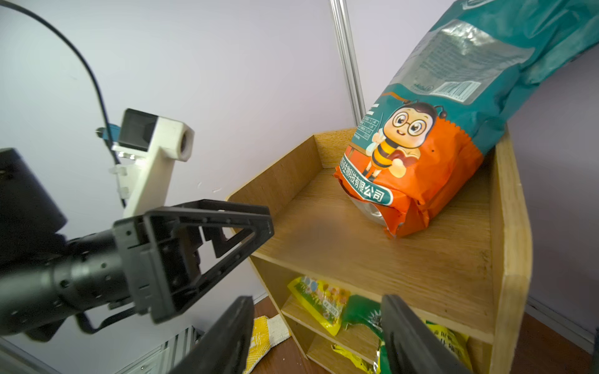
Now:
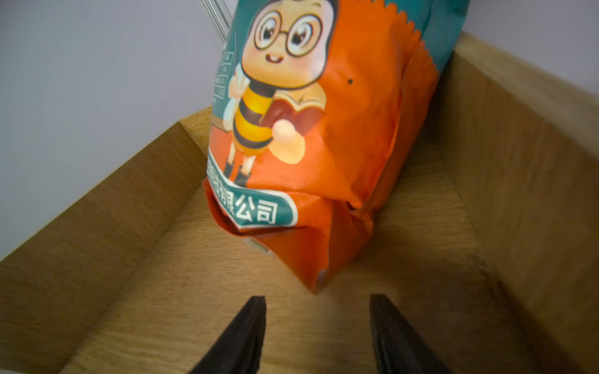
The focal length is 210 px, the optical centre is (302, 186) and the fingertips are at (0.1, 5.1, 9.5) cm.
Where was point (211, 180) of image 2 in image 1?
[347, 175]
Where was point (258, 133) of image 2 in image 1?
[385, 161]
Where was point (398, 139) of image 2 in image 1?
[450, 179]
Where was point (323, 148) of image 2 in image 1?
[413, 174]
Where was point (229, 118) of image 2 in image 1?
[370, 150]
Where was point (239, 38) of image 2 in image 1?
[383, 116]
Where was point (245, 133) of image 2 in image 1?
[378, 159]
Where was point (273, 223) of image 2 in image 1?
[379, 201]
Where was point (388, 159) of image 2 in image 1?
[443, 187]
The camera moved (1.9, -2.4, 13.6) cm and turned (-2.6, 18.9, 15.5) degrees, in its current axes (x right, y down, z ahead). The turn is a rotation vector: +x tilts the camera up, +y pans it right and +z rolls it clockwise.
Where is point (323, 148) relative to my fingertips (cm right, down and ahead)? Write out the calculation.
Same point in image 1: (413, 174)
Lens distortion: small
Without the rotation = (413, 174) rotated by (2.6, -18.9, -15.5) degrees = (329, 148)
Disparity in x = 329 − 323 = 6 px, too small to triangulate
Depth by eye ≈ 9.1 cm
Right of the camera = (x − centre x) × depth ÷ focal length = (323 − 302) × 9.1 ÷ 210 = 0.9 cm
Down from the camera = (y − centre y) × depth ÷ focal length = (148 − 186) × 9.1 ÷ 210 = -1.6 cm
Offset = (right, down, depth) − fingertips = (0.9, -1.6, 9.1) − (0.1, 5.1, 9.5) = (0.8, -6.7, -0.4) cm
Is that point where the fingertips would close? no
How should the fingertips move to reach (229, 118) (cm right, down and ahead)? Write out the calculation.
Same point in image 1: (370, 150)
Lens distortion: small
Without the rotation = (370, 150) rotated by (2.6, -18.9, -15.5) degrees = (287, 135)
Disparity in x = 287 − 229 = 58 px
Pixels from centre = 287 − 302 = -15 px
Depth = (focal length × move right − pixels from centre × move ahead) ÷ disparity = (210 × 1.9 − (-15) × 13.6) ÷ 58 = (399 − (-204)) ÷ 58 = 603 ÷ 58 = 10.4 cm
Right of the camera ≈ -3.6 cm
Down from the camera ≈ -3.2 cm
Offset = (right, down, depth) − fingertips = (-3.6, -3.2, 10.4) − (0.1, 5.1, 9.5) = (-3.7, -8.3, 0.9) cm
Is that point where the fingertips would close? no
